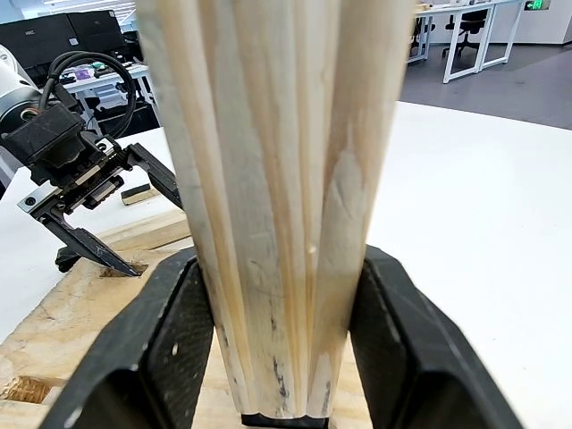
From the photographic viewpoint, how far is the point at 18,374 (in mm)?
159

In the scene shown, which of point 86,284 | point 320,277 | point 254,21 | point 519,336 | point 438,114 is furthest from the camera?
point 438,114

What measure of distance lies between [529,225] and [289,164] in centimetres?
26.1

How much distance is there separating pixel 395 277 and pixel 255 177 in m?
0.041

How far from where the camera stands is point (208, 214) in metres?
0.062

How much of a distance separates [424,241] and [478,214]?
0.062m

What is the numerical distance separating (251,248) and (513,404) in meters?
0.157

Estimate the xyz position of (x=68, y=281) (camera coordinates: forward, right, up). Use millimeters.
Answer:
(215, -169, -40)

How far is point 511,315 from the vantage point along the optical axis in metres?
0.166

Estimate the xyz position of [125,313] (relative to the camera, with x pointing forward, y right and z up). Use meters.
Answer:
(0.059, -0.034, -0.018)

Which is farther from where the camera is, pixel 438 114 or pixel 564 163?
pixel 438 114

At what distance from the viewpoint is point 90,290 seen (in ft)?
0.683

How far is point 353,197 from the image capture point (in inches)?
2.30

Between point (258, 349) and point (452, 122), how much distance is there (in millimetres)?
460

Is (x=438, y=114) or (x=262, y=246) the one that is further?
(x=438, y=114)

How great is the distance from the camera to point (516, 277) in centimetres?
18.7

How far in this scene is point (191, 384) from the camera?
0.069 m

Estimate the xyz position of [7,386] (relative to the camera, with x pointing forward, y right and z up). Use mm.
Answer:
(154, -161, -91)

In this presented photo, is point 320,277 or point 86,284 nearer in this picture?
point 320,277

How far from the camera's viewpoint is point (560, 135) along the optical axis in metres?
0.328

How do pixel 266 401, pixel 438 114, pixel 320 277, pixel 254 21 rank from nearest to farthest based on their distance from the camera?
pixel 254 21 < pixel 320 277 < pixel 266 401 < pixel 438 114

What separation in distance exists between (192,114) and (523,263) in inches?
9.52

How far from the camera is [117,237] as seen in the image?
0.272 meters
